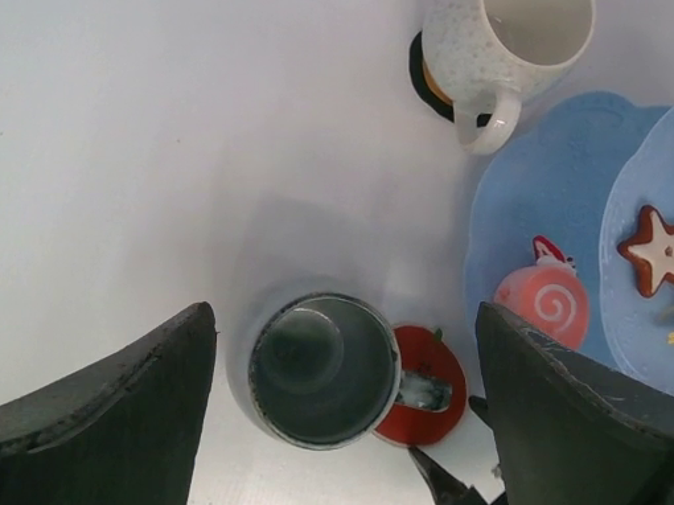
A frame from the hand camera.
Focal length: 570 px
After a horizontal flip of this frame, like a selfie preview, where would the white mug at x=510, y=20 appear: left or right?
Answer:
Left
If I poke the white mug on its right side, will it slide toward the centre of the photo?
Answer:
Yes
